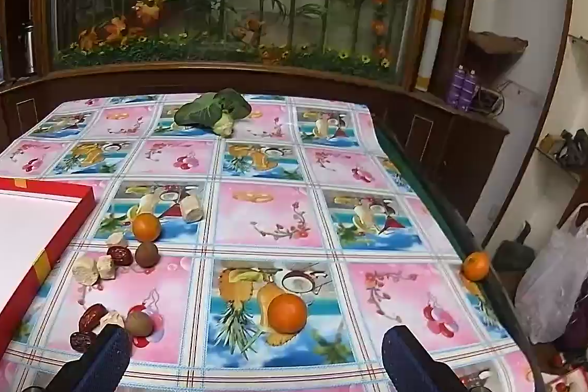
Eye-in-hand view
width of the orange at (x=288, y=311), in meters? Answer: 0.033 meters.
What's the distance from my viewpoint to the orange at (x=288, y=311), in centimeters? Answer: 25.9 centimeters.
